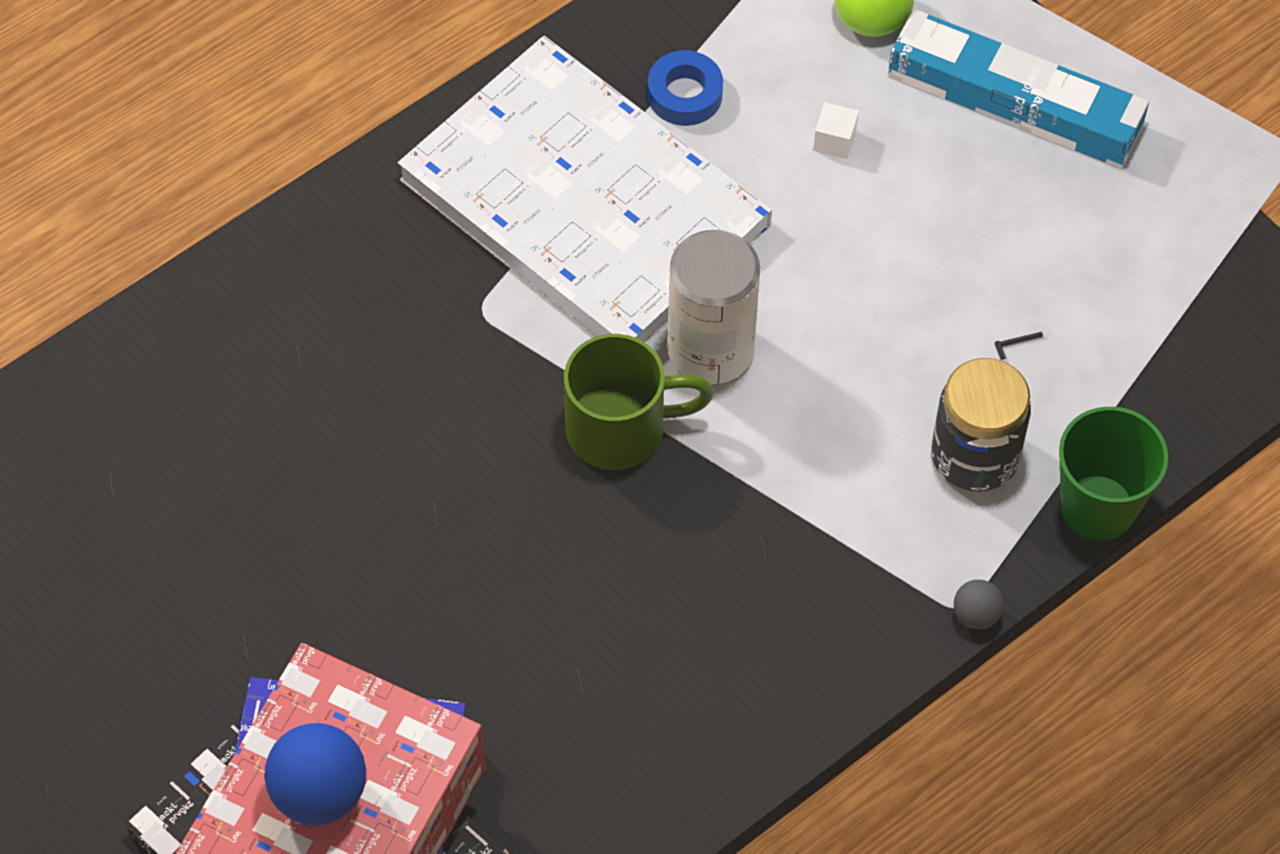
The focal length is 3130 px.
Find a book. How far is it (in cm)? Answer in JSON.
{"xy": [577, 190], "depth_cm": 242.1}
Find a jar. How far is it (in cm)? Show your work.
Pixel: (981, 424)
Edge pixels: (937, 414), (1025, 434)
Apparent size = sqrt((1025 - 937)^2 + (434 - 414)^2) = 90 px
Physical size: about 6.5 cm
Depth = focal length * physical size / apparent size = 3130 * 6.5 / 90 = 226.1 cm
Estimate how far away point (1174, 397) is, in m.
2.37
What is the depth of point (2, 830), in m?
2.19
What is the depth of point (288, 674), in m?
2.12
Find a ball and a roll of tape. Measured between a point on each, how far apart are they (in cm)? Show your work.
Ball: pixel (978, 604), depth: about 224.0 cm
Roll of tape: pixel (682, 106), depth: about 246.6 cm
Gap across the image: about 43.3 cm
Depth gap = 246.6 - 224.0 = 22.6 cm
Distance = sqrt(gap across the image^2 + depth gap^2) = sqrt(43.3^2 + 22.6^2) = 48.8 cm
